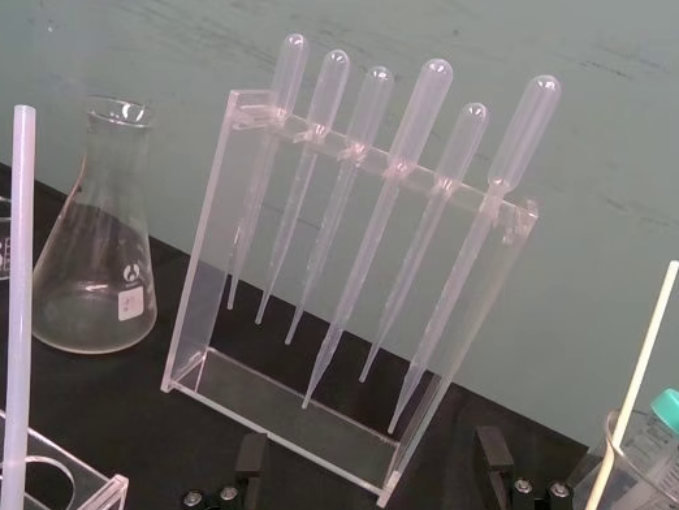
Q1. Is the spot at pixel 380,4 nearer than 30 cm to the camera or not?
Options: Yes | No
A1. No

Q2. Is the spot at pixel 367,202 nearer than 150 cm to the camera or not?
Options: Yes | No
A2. Yes

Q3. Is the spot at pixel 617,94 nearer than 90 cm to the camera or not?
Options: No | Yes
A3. Yes

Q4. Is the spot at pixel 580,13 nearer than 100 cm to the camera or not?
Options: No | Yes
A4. Yes

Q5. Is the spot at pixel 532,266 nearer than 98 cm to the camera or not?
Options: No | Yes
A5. Yes

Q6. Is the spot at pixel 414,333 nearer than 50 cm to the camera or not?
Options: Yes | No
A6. No

